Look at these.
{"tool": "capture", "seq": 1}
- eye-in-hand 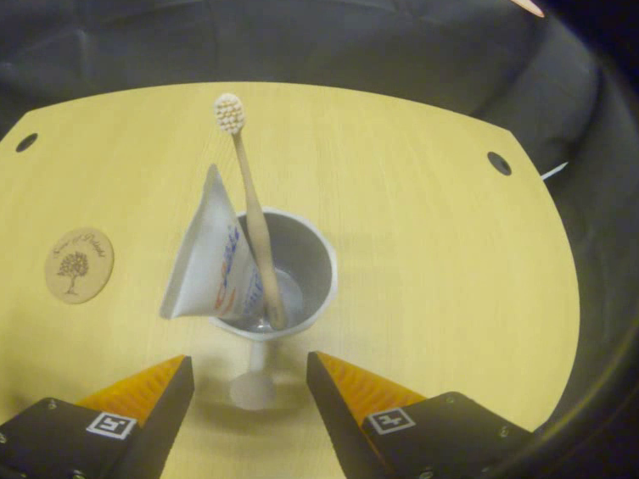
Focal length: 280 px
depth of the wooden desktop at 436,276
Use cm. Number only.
26.5
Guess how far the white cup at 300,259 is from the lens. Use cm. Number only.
19.4
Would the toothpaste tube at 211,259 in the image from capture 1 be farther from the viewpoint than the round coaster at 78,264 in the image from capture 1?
No.
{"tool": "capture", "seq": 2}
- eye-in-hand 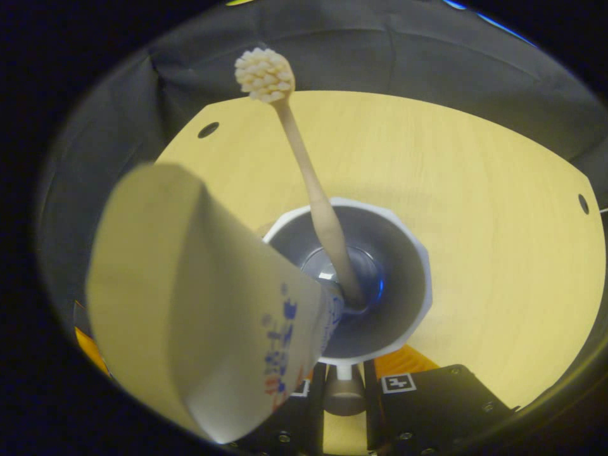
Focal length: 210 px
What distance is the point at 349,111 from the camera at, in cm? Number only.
29.8
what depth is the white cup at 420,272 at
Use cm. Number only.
7.3
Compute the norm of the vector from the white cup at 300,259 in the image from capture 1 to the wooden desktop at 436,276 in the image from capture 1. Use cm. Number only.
15.7
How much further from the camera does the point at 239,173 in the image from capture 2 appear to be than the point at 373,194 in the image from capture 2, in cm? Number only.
6.7
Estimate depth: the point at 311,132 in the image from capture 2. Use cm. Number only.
29.2
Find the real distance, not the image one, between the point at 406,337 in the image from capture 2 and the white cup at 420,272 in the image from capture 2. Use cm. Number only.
3.2
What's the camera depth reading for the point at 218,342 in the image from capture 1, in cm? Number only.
20.2
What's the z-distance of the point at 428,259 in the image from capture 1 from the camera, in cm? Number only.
27.3
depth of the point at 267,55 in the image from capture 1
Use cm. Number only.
38.0
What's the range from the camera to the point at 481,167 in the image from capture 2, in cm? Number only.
20.1
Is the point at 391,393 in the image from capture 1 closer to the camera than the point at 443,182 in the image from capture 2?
Yes.
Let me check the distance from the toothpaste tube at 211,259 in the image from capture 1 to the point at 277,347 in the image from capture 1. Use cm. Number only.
17.0
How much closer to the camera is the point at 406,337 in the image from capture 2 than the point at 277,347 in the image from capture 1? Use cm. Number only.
14.8
